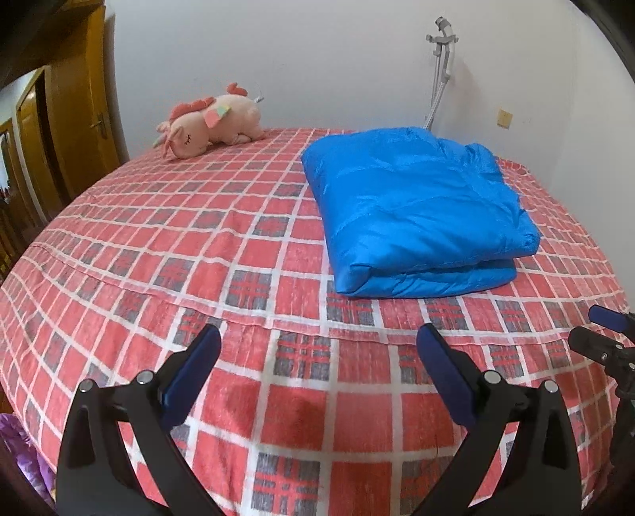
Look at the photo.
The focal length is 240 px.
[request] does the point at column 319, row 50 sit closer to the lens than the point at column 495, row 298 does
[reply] no
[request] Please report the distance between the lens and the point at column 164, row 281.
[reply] Maybe 22.2 centimeters.
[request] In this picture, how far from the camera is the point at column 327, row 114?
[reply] Looks like 101.7 centimeters.
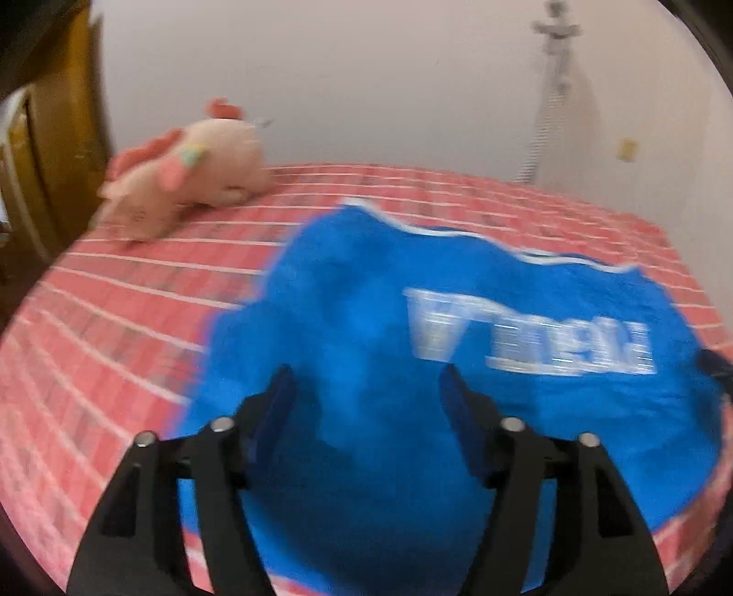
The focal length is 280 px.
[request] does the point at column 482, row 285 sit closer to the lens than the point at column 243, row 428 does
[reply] no
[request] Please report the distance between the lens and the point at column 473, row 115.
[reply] Maybe 69.0 centimeters.
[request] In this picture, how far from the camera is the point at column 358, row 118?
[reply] Looks like 76.8 centimeters.
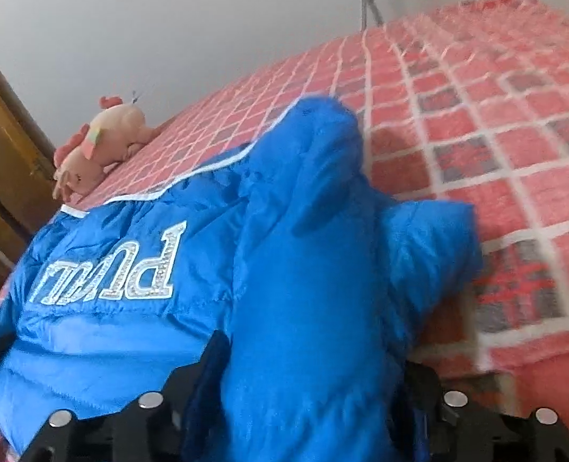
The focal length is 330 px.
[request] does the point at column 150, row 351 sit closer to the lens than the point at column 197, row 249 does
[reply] yes
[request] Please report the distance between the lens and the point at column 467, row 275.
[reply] Maybe 11.8 centimeters.
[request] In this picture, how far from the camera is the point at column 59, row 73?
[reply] Looks like 124.9 centimeters.
